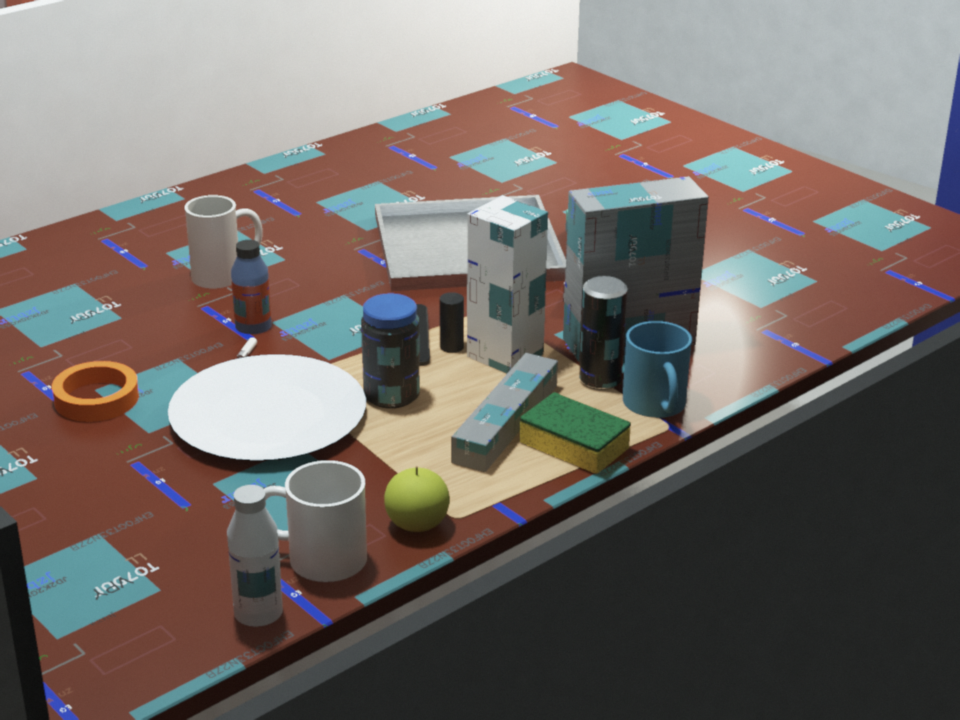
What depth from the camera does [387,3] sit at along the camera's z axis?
105.39 inches

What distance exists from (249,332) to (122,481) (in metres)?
0.349

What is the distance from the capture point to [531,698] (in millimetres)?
1475

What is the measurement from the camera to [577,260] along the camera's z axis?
80.34 inches

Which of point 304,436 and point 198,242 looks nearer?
point 304,436

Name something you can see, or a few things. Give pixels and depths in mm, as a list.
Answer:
- box (503, 412): 1917 mm
- can (602, 332): 1987 mm

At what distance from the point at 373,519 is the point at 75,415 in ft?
1.352

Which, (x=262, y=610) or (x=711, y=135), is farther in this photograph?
(x=711, y=135)

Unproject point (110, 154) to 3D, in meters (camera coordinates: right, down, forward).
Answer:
(-0.545, -0.303, 2.441)

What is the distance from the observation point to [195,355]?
209.9cm

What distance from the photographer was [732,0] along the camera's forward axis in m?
4.748

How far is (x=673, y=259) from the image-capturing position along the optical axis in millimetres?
2056

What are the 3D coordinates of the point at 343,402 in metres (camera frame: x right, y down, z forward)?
(-0.163, 0.051, 1.981)

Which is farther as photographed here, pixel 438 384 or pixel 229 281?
pixel 229 281

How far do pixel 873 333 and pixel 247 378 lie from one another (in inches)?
31.97

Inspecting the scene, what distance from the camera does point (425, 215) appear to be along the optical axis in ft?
8.035

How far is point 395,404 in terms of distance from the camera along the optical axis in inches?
78.04

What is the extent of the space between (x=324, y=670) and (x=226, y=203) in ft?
3.582
